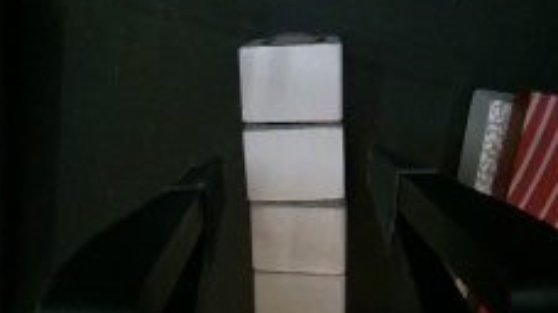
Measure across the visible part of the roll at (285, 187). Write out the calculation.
Actual span ≈ 3.5 cm
Edge pixels: (246, 189), (343, 186)
Apparent span = √((343 − 246)² + (189 − 186)²) = 97 px
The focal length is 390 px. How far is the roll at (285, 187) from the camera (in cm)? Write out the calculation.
Distance from the camera = focal length × actual span / apparent span = 390 × 3.5 / 97 = 14.1 cm
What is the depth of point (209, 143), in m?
0.184
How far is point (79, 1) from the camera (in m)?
0.182
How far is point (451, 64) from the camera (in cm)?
16.1
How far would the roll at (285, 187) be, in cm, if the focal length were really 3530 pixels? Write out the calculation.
Distance from the camera = focal length × actual span / apparent span = 3530 × 3.5 / 97 = 127.4 cm
